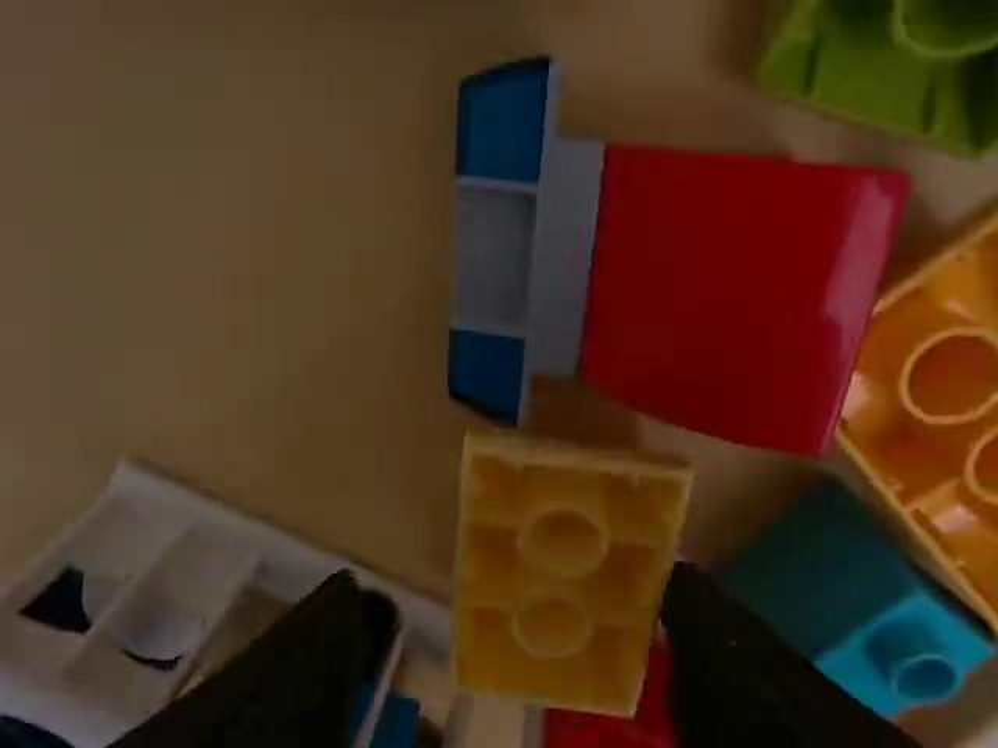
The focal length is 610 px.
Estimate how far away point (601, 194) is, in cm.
7.8
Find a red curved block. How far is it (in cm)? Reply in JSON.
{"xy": [733, 287], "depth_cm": 7.3}
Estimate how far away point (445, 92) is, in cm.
8.9
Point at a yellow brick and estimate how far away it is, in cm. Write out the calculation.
Location: (569, 585)
Endpoints: (456, 556), (662, 593)
Apparent span = √((662 − 456)² + (593 − 556)²) = 209 px
Real span ≈ 3.2 cm
Distance from the camera = focal length × real span ÷ apparent span = 610 × 3.2 ÷ 209 = 9.3 cm
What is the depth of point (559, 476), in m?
0.09
